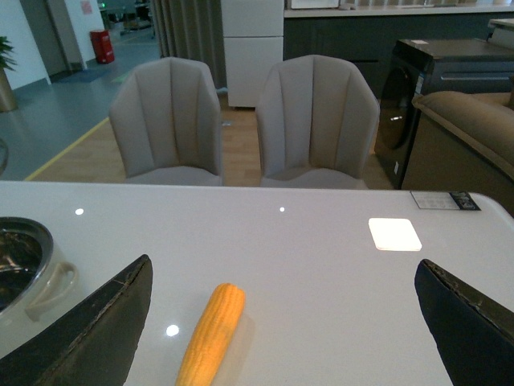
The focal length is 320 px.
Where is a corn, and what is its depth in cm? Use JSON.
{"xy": [213, 334], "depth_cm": 40.8}
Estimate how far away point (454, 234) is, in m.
0.658
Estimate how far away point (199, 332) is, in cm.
41.4
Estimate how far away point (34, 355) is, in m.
0.061
